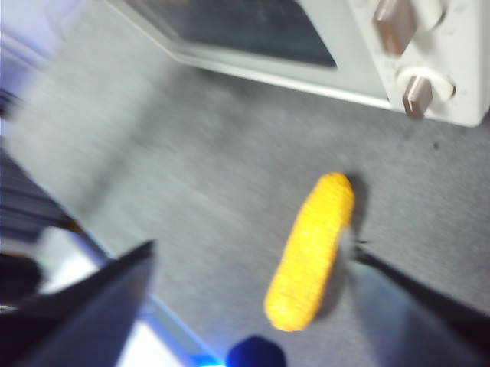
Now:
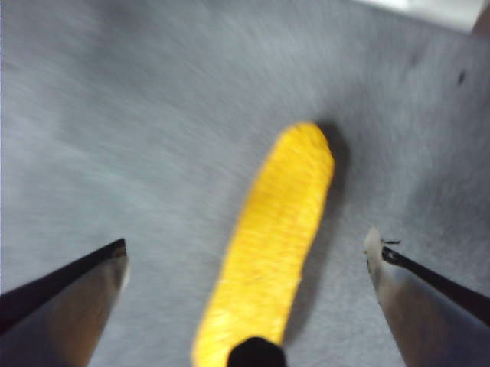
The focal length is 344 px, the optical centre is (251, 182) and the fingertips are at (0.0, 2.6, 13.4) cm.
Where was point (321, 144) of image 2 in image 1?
[344, 183]
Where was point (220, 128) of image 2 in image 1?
[289, 180]
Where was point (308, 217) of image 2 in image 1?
[334, 223]
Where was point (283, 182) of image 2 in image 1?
[320, 202]
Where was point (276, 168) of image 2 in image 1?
[316, 195]
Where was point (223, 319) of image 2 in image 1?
[282, 280]
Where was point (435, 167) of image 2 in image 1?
[420, 200]
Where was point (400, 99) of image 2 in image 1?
[398, 159]
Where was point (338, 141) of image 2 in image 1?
[359, 185]
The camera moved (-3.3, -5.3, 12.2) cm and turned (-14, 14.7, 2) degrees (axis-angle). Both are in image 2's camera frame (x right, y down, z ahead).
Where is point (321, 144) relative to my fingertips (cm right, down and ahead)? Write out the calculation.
Same point in image 1: (344, 183)
Lens distortion: small
With the camera's turn undone = (344, 183) rotated by (14, -14.7, -2) degrees = (253, 97)
Shift in x = 253 − 321 = -68 px
Pixels from centre = 253 − 251 = 2 px
Depth = (focal length × move right − pixels from centre × move ahead) ÷ shift = (344 × (-3.3) − 2 × 12.2) ÷ (-68) = (-1135.2 − 24.4) ÷ (-68) = -1159.6 ÷ (-68) = 17.1 cm
Right of the camera = (x − centre x) × depth ÷ focal length = (321 − 251) × 17.1 ÷ 344 = 3.5 cm
Down from the camera = (y − centre y) × depth ÷ focal length = (144 − 182) × 17.1 ÷ 344 = -1.9 cm
From the fingertips = (right, down, depth) − fingertips = (3.5, -1.9, 17.1) − (0.0, 2.6, 13.4) = (3.5, -4.5, 3.7) cm
Would closing now pinch that exact spot? no
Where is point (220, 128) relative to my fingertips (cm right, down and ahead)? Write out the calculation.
Same point in image 1: (289, 180)
Lens distortion: small
With the camera's turn undone = (289, 180) rotated by (14, -14.7, -2) degrees = (198, 94)
Shift in y = 94 − 128 = -34 px
Pixels from centre = 94 − 182 = -88 px
Depth = (focal length × move down − pixels from centre × move ahead) ÷ shift = (344 × (-5.3) − (-88) × 12.2) ÷ (-34) = (-1823.2 − (-1073.6)) ÷ (-34) = -749.6 ÷ (-34) = 22.0 cm
Right of the camera = (x − centre x) × depth ÷ focal length = (220 − 251) × 22.0 ÷ 344 = -2.0 cm
Down from the camera = (y − centre y) × depth ÷ focal length = (128 − 182) × 22.0 ÷ 344 = -3.5 cm
From the fingertips = (right, down, depth) − fingertips = (-2.0, -3.5, 22.0) − (0.0, 2.6, 13.4) = (-2.0, -6.1, 8.6) cm
Would closing now pinch that exact spot? no
